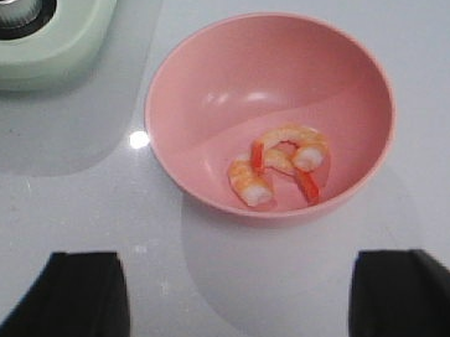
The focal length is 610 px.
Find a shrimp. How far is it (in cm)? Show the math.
Position in the image: (248, 185)
Edges: (232, 163), (263, 202)
Apparent size = sqrt((263 - 232)**2 + (202 - 163)**2) = 50 px
Real size ~ 3.1 cm
Distance = focal length * real size / apparent size = 610 * 3.1 / 50 = 37.8 cm
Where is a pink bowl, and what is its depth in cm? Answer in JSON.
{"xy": [251, 73], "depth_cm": 37.4}
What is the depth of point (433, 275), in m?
0.10
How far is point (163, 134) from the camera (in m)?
0.33
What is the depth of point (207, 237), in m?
0.35
